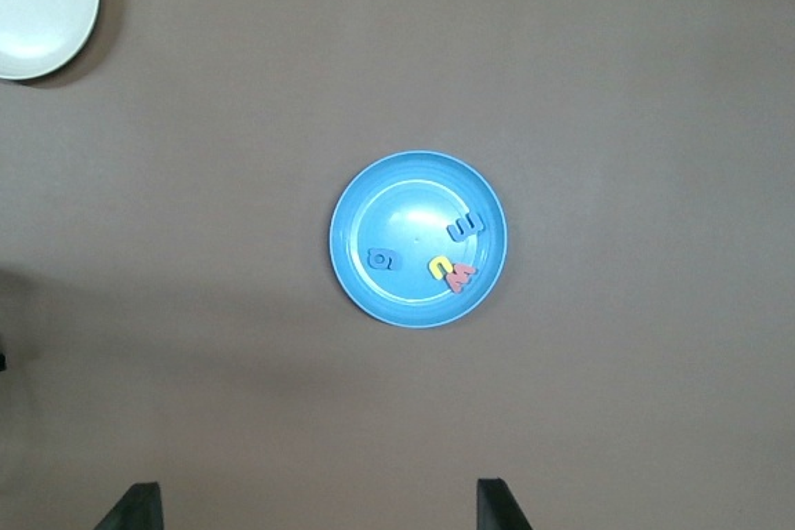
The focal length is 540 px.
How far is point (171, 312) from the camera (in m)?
0.638
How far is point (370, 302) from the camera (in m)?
0.612
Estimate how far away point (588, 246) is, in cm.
61.4
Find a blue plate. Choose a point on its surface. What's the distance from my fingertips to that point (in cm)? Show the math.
Where the fingertips would meet: at (321, 487), depth ≈ 16.4 cm
Blue plate: at (418, 225), depth ≈ 61.3 cm
Forward = object depth − fingertip depth = 61.3 − 16.4 = 44.9 cm
Right of the fingertips ≈ 8.2 cm
Down from the fingertips ≈ -13.7 cm
Total distance = √(forward² + right² + down²) = √(44.9² + 8.2² + (-13.7)²) = 47.7 cm
